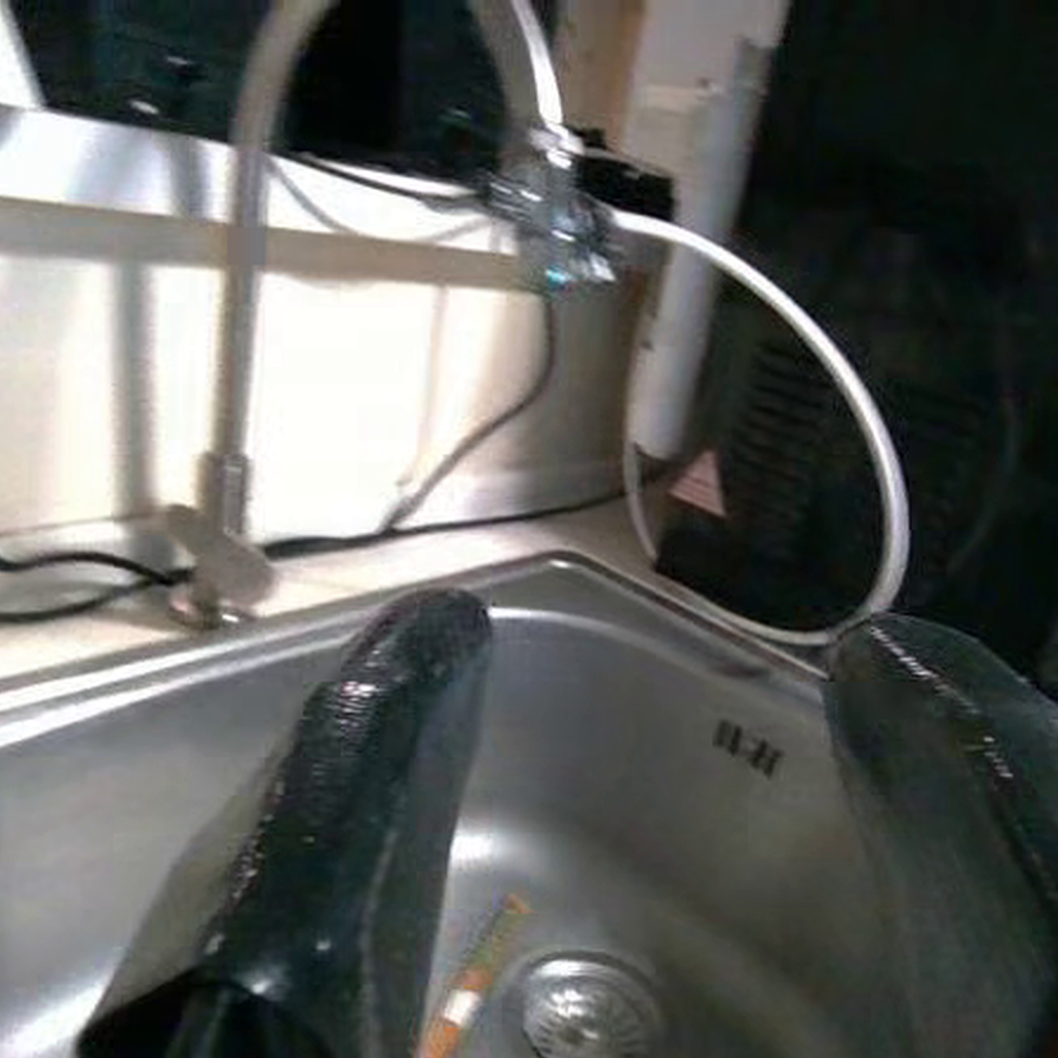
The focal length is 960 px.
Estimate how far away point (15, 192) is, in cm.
40.3
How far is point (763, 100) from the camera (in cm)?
59.3
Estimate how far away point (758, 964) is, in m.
0.60
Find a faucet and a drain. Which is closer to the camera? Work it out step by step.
Faucet: pixel (533, 195), depth ~ 34.3 cm
Drain: pixel (592, 1023), depth ~ 57.5 cm
Depths: 34.3 < 57.5
Closer: faucet
